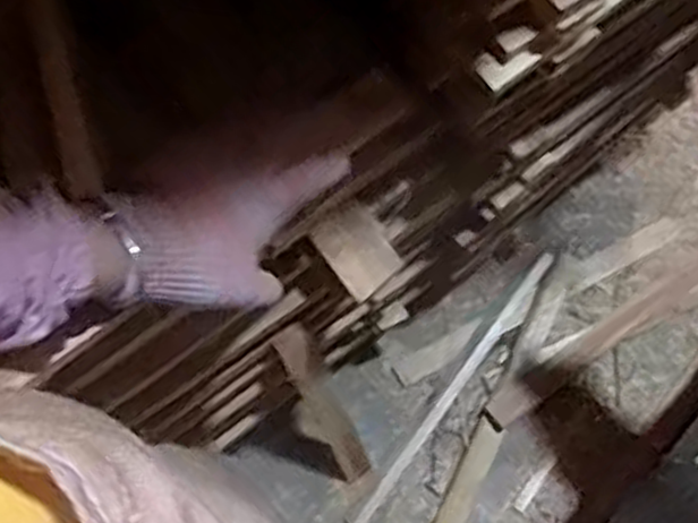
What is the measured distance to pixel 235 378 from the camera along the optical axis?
948 mm

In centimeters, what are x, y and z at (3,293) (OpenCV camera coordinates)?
(-17.3, 1.6, 44.7)

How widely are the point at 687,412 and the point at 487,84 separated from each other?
2.760ft

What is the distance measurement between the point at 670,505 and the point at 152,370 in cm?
81.7

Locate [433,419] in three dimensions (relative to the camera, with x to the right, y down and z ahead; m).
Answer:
(0.124, 0.231, 1.278)

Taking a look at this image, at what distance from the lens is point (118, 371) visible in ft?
2.35

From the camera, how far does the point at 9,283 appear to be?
17.56 inches

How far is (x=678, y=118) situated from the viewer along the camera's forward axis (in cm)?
140.4

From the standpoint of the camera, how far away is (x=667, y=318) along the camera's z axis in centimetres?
130.0

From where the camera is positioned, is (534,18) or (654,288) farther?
(654,288)

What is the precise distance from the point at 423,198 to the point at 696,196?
0.73m

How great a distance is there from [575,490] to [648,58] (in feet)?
2.18

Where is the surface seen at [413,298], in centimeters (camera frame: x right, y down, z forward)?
(8.8, 5.1, 120.7)

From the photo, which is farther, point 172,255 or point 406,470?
point 406,470

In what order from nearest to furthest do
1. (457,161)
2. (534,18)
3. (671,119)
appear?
1. (534,18)
2. (457,161)
3. (671,119)

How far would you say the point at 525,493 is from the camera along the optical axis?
4.206 ft

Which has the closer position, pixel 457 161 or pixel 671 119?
pixel 457 161

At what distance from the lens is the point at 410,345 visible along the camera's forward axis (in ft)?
4.42

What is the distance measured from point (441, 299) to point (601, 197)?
0.31 metres

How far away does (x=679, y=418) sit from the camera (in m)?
1.26

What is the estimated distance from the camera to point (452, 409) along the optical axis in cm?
131.8

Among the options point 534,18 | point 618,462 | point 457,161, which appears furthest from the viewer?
point 618,462

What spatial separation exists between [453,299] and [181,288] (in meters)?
0.88
